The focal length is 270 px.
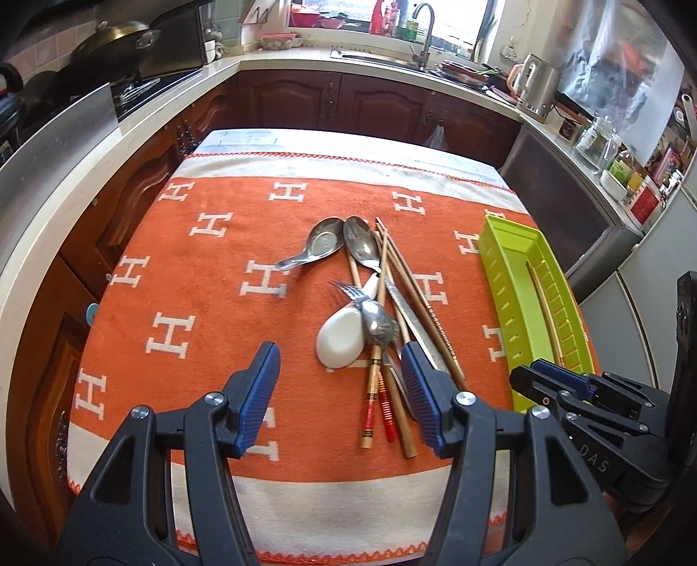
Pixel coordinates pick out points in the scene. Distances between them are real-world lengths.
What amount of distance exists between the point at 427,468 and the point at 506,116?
1164 millimetres

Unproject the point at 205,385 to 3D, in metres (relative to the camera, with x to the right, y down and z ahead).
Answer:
(-0.116, 0.096, 0.194)

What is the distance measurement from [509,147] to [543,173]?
10.29 inches

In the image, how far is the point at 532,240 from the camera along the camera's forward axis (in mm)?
339

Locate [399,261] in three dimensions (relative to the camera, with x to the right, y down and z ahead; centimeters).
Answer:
(6.6, -1.4, 30.0)

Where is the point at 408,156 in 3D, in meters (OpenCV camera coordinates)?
(0.133, -0.231, 0.481)

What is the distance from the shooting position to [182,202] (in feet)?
1.055

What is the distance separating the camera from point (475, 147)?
92.5cm

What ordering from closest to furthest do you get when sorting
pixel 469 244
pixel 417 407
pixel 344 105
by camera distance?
pixel 417 407 < pixel 469 244 < pixel 344 105

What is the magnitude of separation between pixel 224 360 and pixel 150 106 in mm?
499

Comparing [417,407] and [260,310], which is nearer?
[417,407]

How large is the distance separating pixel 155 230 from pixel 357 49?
1337 mm

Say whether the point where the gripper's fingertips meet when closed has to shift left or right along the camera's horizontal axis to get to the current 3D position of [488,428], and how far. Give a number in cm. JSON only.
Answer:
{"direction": "right", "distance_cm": 4.3}

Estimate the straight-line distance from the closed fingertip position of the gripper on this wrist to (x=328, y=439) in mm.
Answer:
111

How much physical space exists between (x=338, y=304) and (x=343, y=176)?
0.226 meters

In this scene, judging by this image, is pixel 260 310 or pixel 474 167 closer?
pixel 260 310

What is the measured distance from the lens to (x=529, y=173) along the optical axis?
0.786 meters

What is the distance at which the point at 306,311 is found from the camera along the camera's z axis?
25.2 cm

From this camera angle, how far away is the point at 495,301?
28.6 cm

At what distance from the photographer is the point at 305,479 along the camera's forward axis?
16.1cm

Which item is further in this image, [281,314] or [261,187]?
[261,187]

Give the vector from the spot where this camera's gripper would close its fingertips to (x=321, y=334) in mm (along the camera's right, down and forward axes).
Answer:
(-17, 18, 97)

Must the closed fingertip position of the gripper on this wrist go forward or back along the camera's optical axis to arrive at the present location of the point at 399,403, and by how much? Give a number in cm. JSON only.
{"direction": "forward", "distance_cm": 7.0}

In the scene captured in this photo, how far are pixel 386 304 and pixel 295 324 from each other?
9.3cm

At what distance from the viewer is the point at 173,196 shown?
0.326 metres

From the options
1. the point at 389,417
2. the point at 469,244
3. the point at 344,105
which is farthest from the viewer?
the point at 344,105

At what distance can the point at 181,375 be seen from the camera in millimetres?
193
